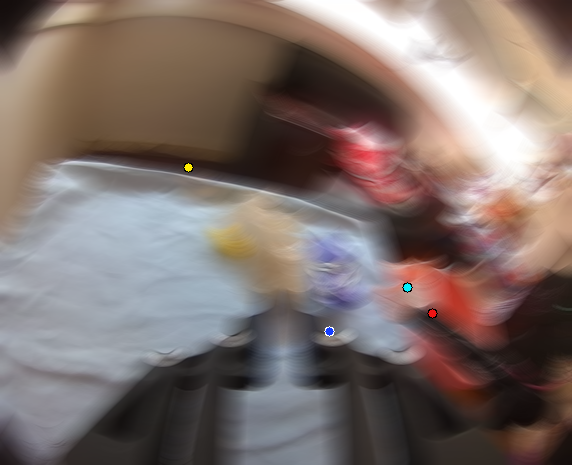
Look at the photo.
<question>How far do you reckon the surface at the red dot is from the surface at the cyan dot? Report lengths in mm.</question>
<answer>38</answer>
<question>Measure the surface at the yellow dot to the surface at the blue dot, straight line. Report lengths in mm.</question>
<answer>1217</answer>
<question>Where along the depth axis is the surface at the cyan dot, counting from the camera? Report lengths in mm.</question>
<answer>183</answer>
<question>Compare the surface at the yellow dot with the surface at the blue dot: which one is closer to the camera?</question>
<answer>surface at the blue dot</answer>
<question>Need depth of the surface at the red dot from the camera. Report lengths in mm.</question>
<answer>154</answer>
